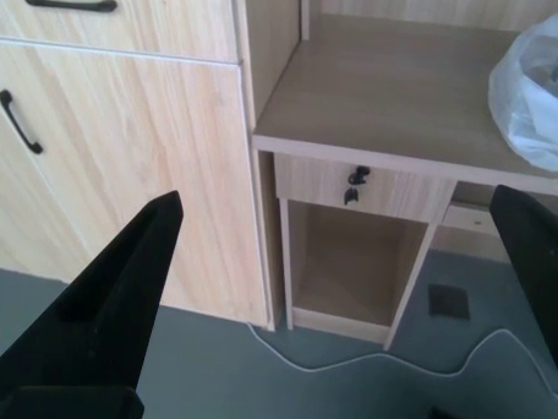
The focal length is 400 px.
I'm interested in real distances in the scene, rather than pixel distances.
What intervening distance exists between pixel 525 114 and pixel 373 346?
747 mm

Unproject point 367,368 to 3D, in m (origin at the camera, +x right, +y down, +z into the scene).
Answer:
(0.234, 0.422, 1.058)

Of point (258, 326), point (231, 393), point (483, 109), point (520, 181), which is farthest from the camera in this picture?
point (258, 326)

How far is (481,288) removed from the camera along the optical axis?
1.185 m

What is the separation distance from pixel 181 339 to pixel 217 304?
171 mm

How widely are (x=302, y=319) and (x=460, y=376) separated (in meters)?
0.442

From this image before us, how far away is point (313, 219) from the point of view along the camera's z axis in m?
1.165

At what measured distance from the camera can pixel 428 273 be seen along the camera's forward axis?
48.13 inches

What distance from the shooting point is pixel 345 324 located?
1.049 metres

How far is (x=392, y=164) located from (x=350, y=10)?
1.536 feet

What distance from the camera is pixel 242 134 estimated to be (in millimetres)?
643

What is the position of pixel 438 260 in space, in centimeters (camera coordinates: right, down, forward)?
(50.0, 16.0, 124.8)

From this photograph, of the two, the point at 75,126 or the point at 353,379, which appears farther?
the point at 353,379

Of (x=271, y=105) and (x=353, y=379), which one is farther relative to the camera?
(x=353, y=379)

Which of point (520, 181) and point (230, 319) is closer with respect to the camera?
point (520, 181)

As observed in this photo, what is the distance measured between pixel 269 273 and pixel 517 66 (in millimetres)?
611

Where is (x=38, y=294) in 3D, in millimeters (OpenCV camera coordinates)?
(-702, 249, 1201)

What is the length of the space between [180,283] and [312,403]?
44.9cm

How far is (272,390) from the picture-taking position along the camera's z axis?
1.029m

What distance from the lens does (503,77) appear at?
0.600 meters

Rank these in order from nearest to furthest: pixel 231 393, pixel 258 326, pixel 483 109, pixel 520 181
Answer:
pixel 520 181 < pixel 483 109 < pixel 231 393 < pixel 258 326

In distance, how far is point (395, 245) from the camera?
3.774 feet

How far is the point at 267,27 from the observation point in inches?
24.39
